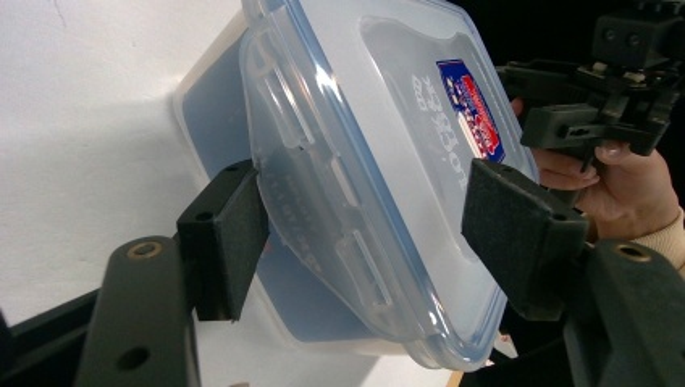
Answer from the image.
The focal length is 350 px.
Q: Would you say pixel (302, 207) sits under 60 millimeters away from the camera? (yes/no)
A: no
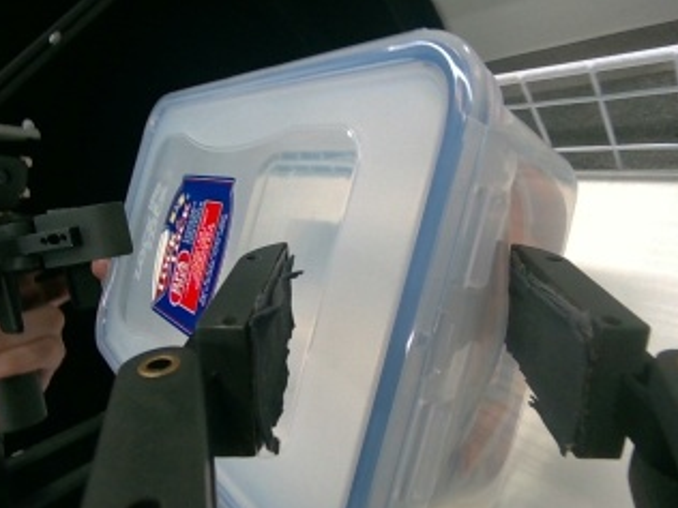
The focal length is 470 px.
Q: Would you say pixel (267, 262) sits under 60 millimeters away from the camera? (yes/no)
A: no
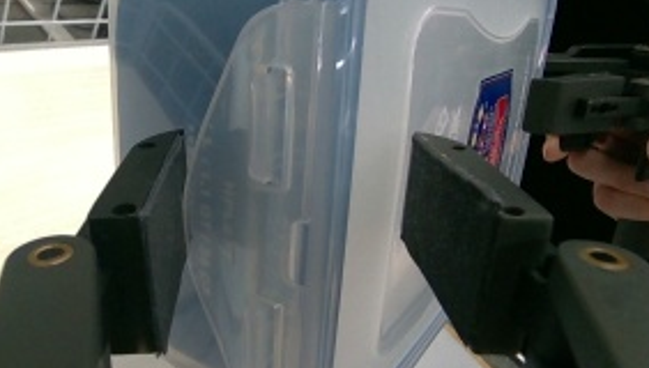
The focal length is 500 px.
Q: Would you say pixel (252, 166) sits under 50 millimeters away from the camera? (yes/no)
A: no
